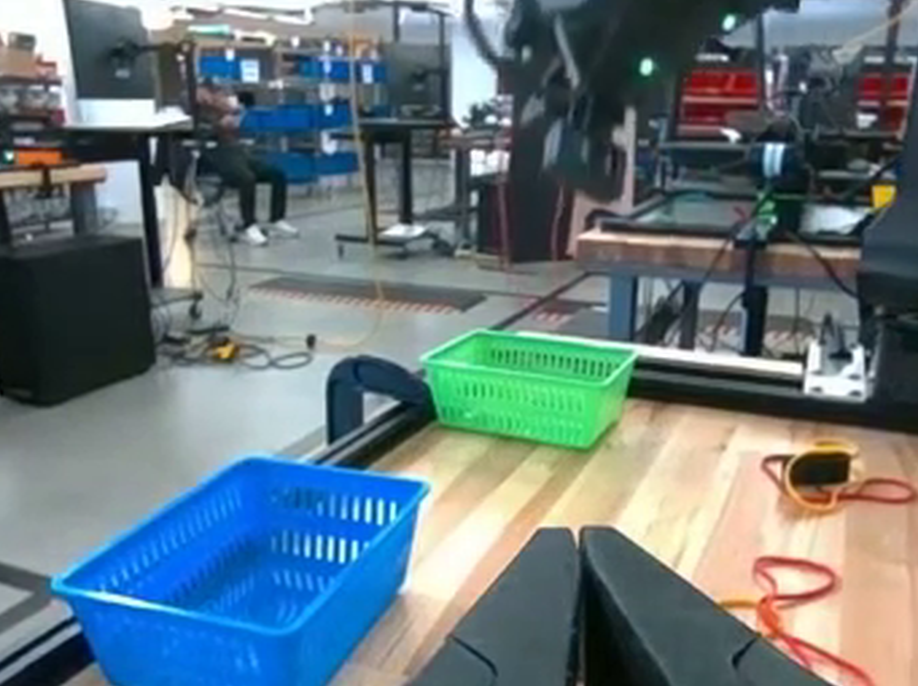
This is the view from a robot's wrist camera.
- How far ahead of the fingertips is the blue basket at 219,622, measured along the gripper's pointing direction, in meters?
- 0.19 meters
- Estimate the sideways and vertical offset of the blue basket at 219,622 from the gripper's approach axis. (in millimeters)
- 119 millimeters to the left / 130 millimeters down
